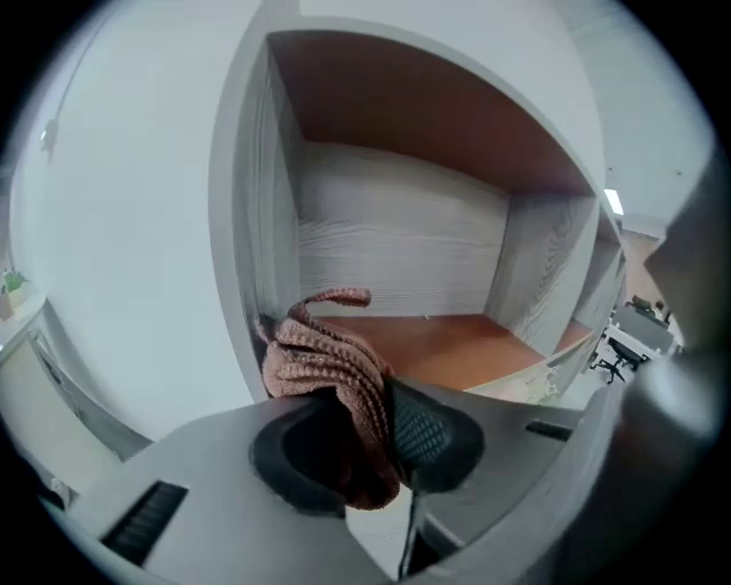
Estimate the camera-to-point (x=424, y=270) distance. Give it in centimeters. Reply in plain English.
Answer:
Somewhere near 22.1 centimeters.
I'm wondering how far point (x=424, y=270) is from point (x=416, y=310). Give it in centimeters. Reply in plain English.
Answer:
Estimated: 5.9 centimeters.
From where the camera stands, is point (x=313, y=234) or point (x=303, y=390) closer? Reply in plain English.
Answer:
Point (x=303, y=390), it seems.
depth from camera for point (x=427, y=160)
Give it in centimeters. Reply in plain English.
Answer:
16.3 centimeters or so.
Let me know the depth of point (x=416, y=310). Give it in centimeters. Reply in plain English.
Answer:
Roughly 24.0 centimeters.
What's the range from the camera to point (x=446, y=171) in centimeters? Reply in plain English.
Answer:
The depth is 17.5 centimeters.
